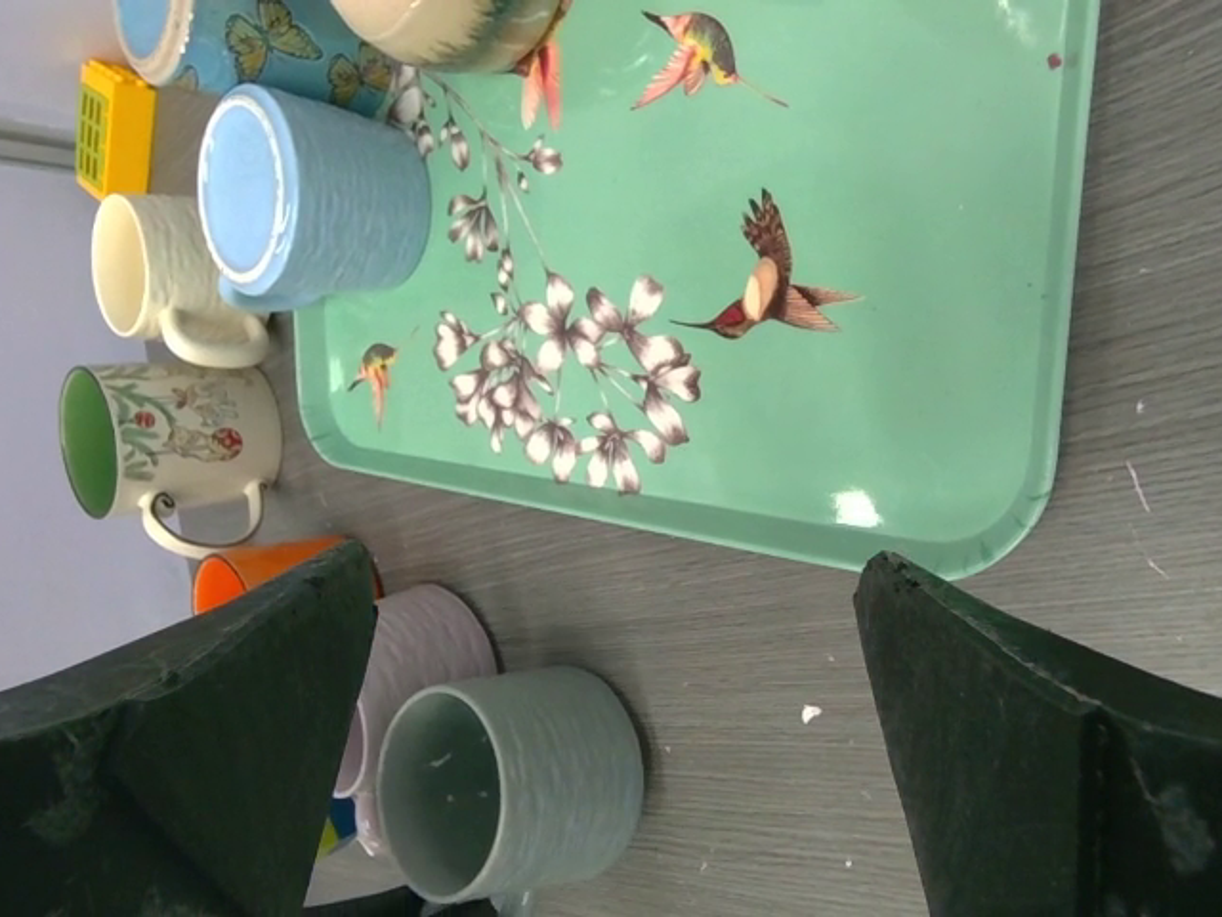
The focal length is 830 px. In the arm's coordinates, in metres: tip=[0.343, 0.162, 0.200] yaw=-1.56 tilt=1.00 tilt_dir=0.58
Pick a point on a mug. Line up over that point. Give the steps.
Mug: pixel (508, 780)
Spot straight below the gripper: (959, 485)
Offset right in the picture: about -0.149 m
Offset up in the picture: about -0.124 m
Picture right, in the arm's axes = (cos(yaw), sin(yaw)) = (cos(-1.56), sin(-1.56)) = (0.011, -1.000)
Picture up, in the arm's axes = (-sin(yaw), cos(yaw)) = (1.000, 0.011)
Move = offset right * picture right + offset up * picture up = -0.149 * (0.011, -1.000) + (-0.124) * (1.000, 0.011) = (-0.126, 0.148) m
Goal = tip + move = (0.343, 0.162) + (-0.126, 0.148) = (0.217, 0.310) m
Length of the move = sqrt((-0.126)^2 + 0.148^2) = 0.194 m
Lined up before the move (within 0.02 m)? 0.194 >= 0.02, so no
